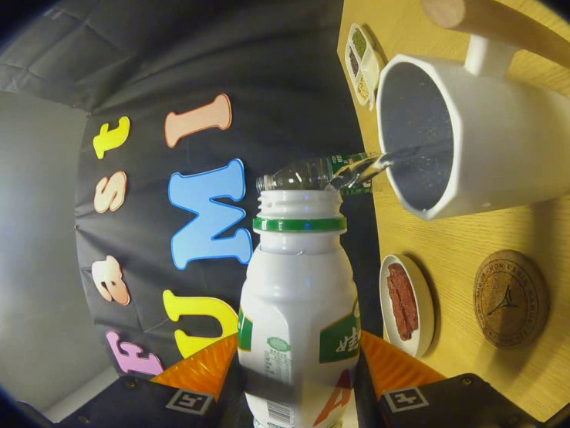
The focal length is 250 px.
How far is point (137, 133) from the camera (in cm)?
75.3
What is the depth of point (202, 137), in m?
0.735
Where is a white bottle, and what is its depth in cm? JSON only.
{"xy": [298, 313], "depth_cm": 9.1}
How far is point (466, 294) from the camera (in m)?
0.222
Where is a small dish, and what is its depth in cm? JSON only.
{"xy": [407, 305], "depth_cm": 35.3}
